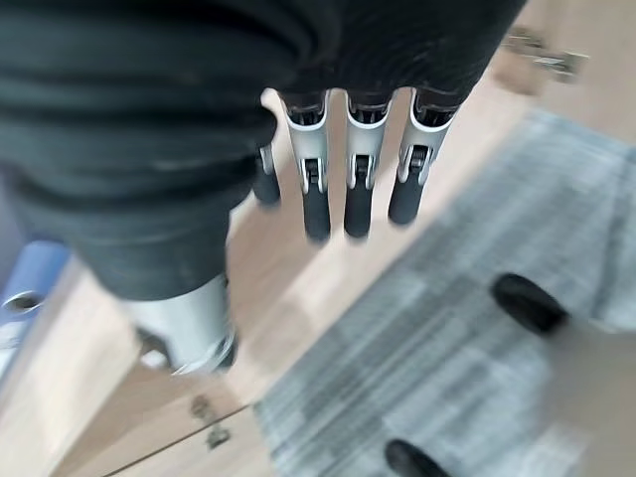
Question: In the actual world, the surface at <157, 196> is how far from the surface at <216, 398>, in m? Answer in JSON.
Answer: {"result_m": 0.70}

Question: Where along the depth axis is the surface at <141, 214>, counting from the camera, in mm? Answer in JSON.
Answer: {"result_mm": 73}

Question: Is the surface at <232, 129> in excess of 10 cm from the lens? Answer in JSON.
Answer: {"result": false}

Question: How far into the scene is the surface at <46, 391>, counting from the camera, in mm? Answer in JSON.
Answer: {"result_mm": 335}

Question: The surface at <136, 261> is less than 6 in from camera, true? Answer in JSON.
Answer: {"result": true}

